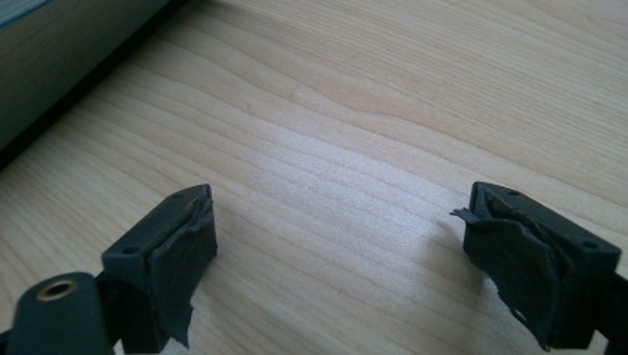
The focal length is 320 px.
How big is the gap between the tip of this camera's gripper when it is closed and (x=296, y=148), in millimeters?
25

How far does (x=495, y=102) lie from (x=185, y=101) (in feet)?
0.416

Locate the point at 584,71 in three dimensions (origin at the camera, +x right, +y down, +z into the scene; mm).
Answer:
(119, -47, 140)

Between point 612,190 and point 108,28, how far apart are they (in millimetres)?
198

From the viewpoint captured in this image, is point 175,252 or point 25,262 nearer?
point 175,252

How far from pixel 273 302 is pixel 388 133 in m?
0.073

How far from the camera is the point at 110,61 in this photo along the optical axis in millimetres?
141

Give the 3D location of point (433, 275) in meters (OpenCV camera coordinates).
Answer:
(0.037, 0.030, 0.098)

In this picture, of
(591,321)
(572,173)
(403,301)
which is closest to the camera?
(591,321)

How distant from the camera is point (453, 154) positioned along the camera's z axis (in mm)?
119

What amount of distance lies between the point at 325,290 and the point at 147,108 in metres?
0.099

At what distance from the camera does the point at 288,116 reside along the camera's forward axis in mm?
127

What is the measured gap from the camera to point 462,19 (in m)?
0.157

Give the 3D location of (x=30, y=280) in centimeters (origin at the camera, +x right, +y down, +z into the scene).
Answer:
(-8.6, 3.1, 9.7)

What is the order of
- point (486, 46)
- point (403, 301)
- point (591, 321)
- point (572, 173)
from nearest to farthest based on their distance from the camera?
point (591, 321) < point (403, 301) < point (572, 173) < point (486, 46)

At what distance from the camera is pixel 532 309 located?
0.067 meters

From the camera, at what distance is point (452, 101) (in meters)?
0.131

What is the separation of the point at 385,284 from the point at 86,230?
3.83 inches

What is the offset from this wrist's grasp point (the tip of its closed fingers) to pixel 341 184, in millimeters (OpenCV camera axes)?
(1, -6, 0)

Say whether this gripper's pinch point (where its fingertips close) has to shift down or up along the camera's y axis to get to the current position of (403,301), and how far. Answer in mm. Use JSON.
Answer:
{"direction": "down", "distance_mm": 28}

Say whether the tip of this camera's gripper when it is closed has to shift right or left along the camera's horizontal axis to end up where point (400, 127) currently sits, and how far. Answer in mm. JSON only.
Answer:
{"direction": "right", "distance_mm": 25}

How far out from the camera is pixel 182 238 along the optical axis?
0.070 m

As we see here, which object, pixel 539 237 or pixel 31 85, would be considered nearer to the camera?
pixel 539 237

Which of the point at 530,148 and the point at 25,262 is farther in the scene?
the point at 530,148

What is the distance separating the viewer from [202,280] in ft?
0.318

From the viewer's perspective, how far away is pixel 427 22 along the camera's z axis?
0.510ft
